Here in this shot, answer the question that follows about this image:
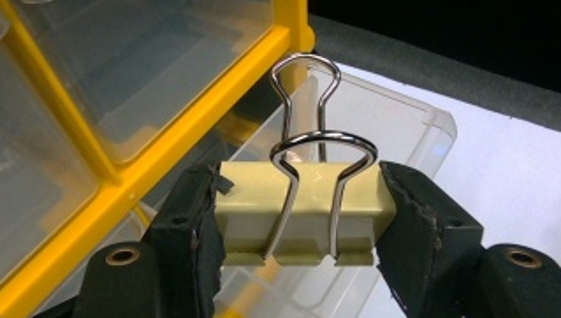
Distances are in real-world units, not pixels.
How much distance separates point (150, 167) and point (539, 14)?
1285 millimetres

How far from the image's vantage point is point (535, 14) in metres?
1.109

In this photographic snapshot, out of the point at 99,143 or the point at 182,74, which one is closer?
the point at 99,143

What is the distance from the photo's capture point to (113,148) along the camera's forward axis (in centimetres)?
13.9

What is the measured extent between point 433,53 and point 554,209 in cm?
113.4

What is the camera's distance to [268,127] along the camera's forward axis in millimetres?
193

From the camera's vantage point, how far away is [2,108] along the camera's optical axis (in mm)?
103

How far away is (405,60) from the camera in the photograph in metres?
1.390

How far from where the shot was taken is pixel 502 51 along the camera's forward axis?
4.027 feet

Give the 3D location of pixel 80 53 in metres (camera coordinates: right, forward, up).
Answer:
(-0.061, 0.114, 0.032)

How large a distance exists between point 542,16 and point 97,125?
1.303m

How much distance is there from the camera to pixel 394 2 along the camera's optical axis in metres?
1.356

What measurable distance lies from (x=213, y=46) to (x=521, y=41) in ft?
4.203

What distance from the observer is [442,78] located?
51.92 inches

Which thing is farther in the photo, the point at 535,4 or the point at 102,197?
the point at 535,4

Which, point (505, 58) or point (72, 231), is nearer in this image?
point (72, 231)

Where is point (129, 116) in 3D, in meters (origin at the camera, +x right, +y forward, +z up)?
(-0.056, 0.140, 0.016)
